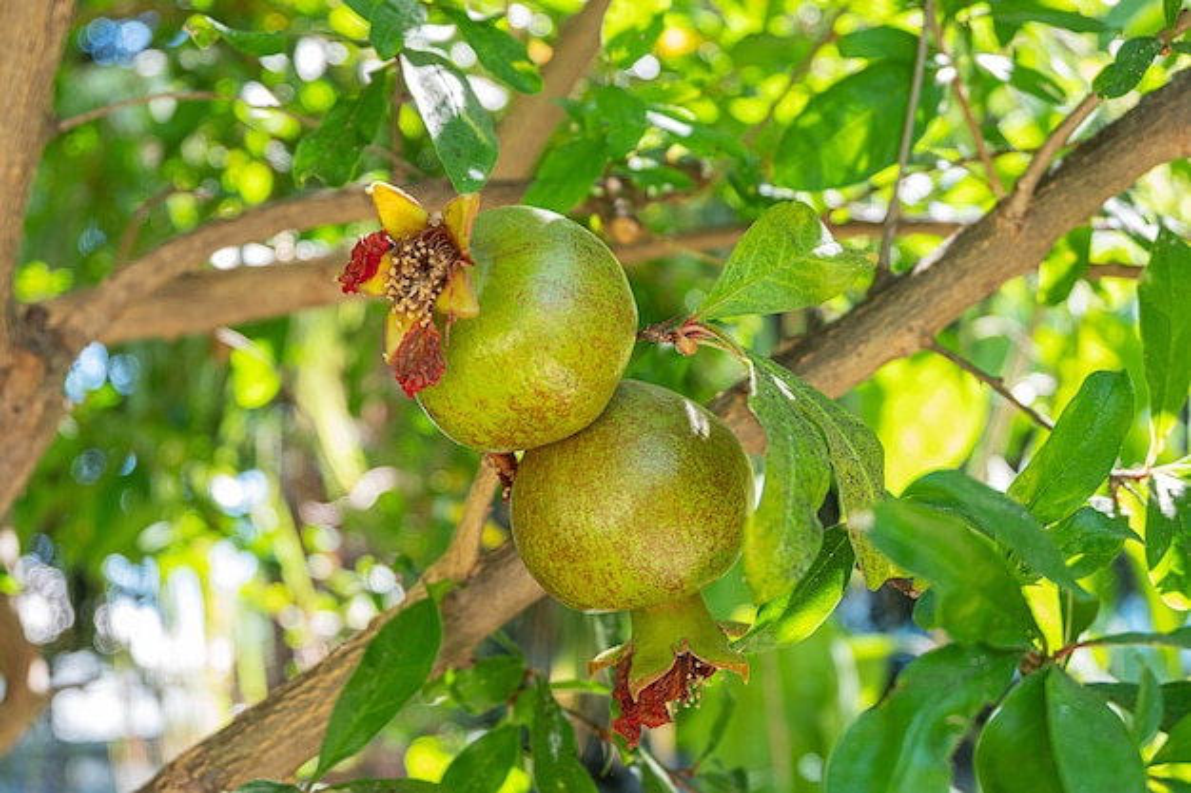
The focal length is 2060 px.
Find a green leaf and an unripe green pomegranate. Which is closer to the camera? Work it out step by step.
Green leaf: at (784, 493), depth ≈ 56.4 cm
Unripe green pomegranate: at (640, 537), depth ≈ 63.5 cm
Compare the depths: 56.4 < 63.5
Answer: green leaf
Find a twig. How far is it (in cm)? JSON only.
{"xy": [139, 101], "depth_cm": 90.7}
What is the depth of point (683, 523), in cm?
63.9
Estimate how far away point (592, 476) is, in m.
0.637
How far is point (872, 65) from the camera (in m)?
0.888
